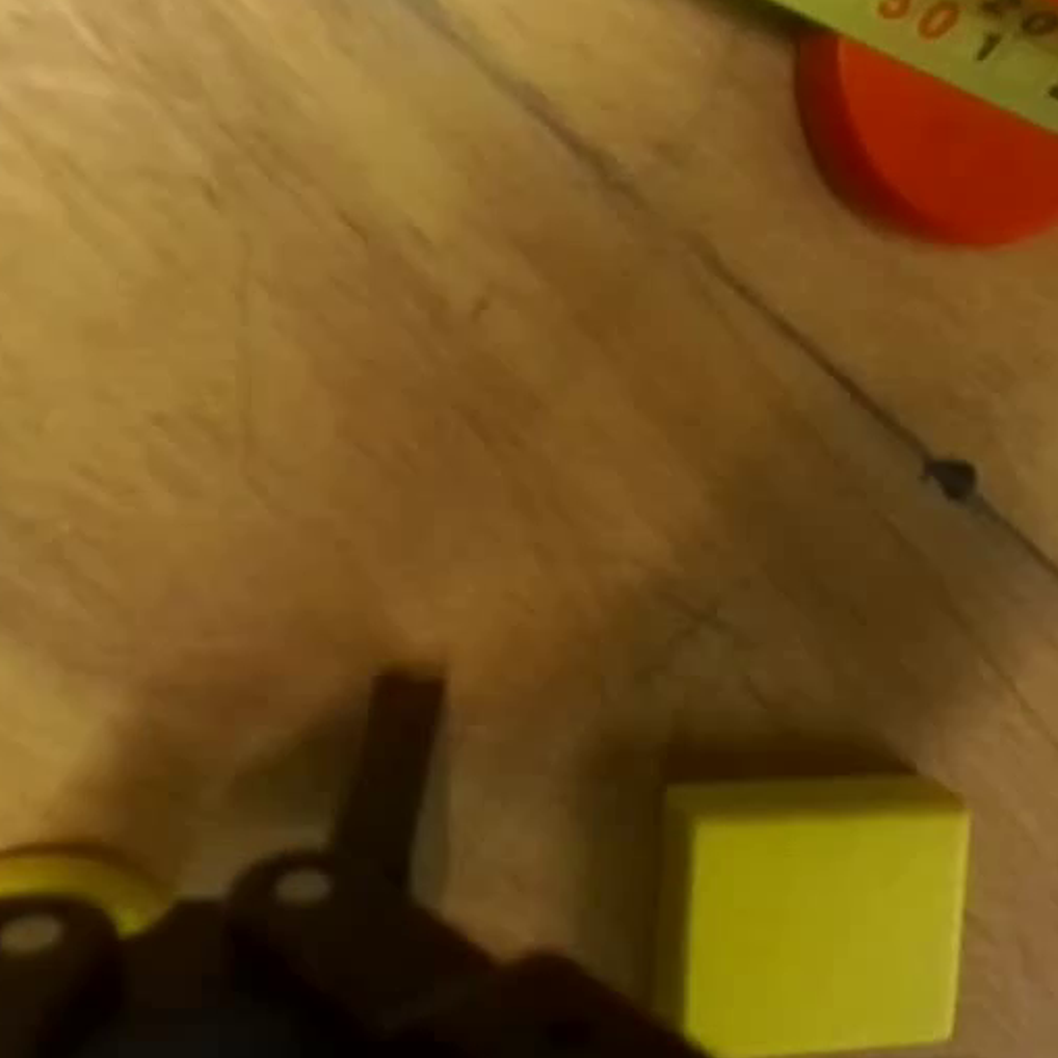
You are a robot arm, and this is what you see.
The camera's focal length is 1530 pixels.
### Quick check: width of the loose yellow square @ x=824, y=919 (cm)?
about 3.3 centimetres

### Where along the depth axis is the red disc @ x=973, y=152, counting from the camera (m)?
about 0.153 metres

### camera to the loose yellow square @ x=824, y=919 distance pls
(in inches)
about 6.4 inches

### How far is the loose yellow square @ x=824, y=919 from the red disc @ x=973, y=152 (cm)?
about 8.1 centimetres

